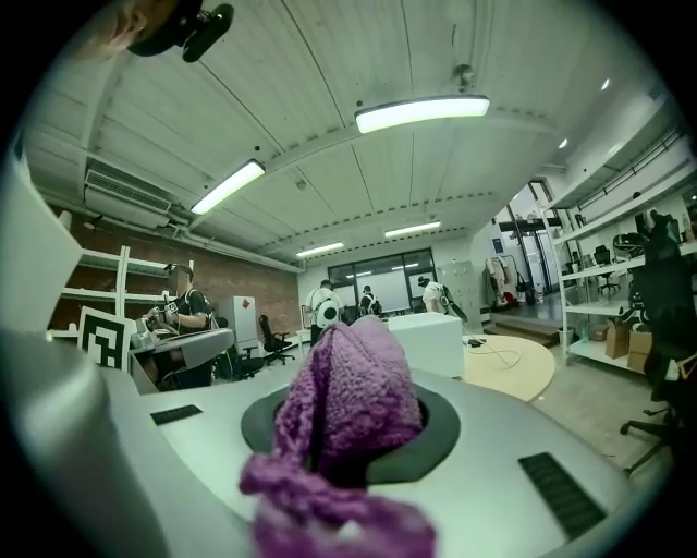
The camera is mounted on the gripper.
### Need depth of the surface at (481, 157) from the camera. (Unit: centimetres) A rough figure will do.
172 centimetres

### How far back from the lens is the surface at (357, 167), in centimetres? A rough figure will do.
199 centimetres

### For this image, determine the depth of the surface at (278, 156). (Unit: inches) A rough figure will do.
62 inches

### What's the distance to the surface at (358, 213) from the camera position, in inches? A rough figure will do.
125 inches

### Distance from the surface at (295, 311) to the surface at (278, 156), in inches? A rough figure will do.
183 inches

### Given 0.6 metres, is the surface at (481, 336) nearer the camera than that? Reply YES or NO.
NO

